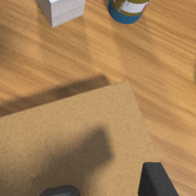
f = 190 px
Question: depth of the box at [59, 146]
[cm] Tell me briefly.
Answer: The range from the camera to the box at [59, 146] is 14.5 centimetres.

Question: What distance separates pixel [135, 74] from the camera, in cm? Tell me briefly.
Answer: The z-distance from the camera to pixel [135, 74] is 21.6 centimetres.

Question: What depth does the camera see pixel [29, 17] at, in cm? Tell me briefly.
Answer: Looking through the camera, pixel [29, 17] is about 20.8 centimetres away.

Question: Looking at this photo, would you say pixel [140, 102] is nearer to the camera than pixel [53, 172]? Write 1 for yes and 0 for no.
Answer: 0

